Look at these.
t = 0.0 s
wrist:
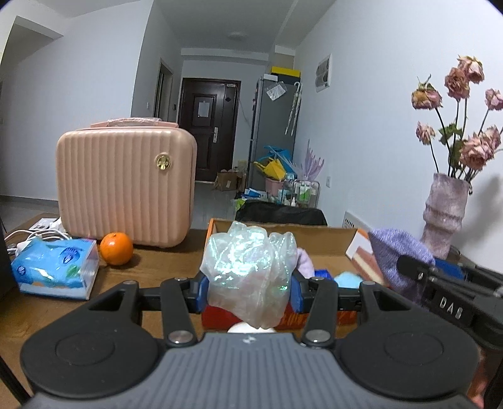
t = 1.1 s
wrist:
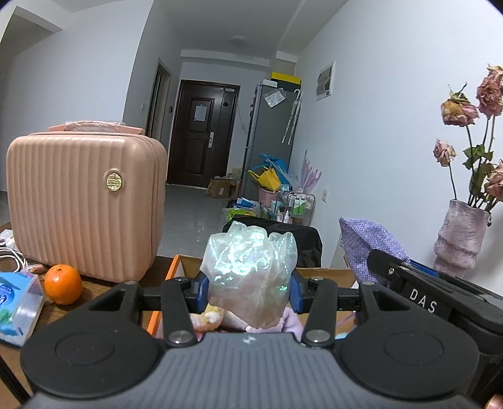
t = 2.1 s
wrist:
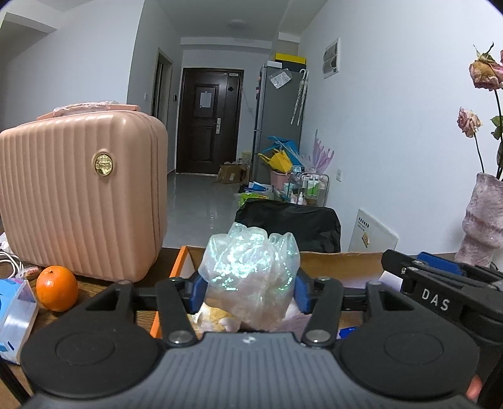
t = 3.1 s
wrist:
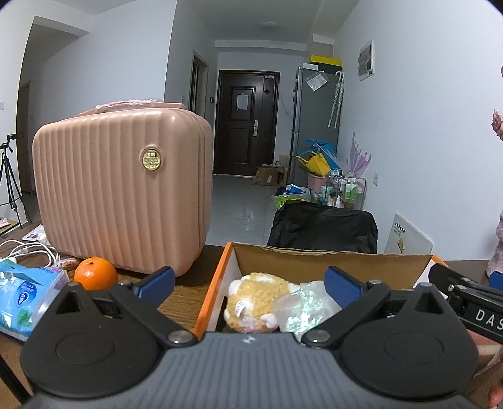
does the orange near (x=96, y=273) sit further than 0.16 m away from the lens Yes.
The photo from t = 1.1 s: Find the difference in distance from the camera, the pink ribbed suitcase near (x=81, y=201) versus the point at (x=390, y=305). 0.19 m.
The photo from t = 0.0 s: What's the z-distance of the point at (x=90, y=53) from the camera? 1.85 m.
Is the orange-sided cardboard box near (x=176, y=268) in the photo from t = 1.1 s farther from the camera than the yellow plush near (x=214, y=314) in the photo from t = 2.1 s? Yes.
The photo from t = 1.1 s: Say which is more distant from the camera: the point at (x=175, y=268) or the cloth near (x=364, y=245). The point at (x=175, y=268).
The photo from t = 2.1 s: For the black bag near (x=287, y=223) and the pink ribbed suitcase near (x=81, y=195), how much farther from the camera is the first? 0.85 m.
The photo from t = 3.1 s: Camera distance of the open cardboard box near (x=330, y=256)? 0.30 m.
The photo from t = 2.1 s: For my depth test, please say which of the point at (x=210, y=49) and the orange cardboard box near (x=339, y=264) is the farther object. The point at (x=210, y=49).
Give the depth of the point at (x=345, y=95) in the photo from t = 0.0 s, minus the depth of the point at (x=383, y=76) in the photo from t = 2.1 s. 0.52 m.
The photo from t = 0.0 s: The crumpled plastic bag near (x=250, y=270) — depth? 0.11 m.
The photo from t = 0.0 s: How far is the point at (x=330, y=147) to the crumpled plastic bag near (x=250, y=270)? 1.95 m.
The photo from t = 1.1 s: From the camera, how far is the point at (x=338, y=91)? 1.63 m.
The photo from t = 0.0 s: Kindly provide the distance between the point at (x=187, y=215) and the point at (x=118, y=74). 2.59 m.
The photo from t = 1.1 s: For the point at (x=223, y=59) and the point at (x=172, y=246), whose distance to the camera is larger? The point at (x=223, y=59).
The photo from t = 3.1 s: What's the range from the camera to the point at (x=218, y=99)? 4.15 m.
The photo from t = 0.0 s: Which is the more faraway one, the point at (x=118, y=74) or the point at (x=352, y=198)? The point at (x=118, y=74).
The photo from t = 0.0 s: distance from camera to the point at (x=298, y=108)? 2.76 m.
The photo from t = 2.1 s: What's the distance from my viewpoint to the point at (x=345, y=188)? 1.56 m.
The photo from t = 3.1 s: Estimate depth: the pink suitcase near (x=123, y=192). 0.26 m.
